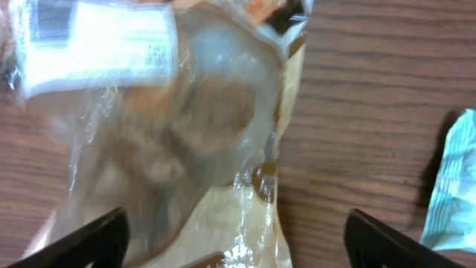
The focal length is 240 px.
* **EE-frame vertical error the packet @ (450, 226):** Down 38 mm
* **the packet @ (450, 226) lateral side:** Right
